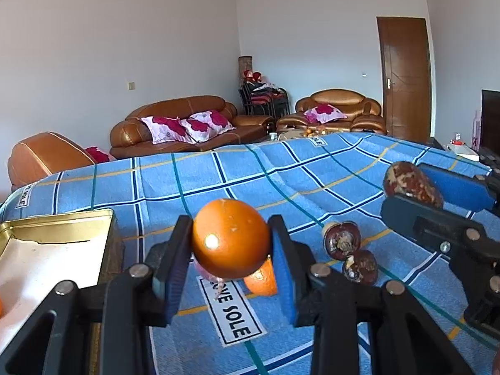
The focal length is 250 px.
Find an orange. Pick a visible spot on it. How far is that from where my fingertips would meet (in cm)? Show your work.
Where the fingertips would meet: at (229, 224), depth: about 13.1 cm
Orange: at (231, 240), depth: about 9.6 cm
Forward = object depth - fingertip depth = 9.6 - 13.1 = -3.5 cm
Right of the fingertips: about 0.1 cm
Down from the fingertips: about -0.3 cm
Distance = sqrt(forward^2 + right^2 + down^2) = sqrt((-3.5)^2 + 0.1^2 + (-0.3)^2) = 3.5 cm
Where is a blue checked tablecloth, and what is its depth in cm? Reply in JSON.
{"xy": [196, 182], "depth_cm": 43.2}
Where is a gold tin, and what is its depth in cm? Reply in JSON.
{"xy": [30, 227], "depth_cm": 27.1}
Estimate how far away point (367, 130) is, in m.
2.955
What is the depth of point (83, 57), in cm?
219.0
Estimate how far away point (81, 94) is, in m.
2.246
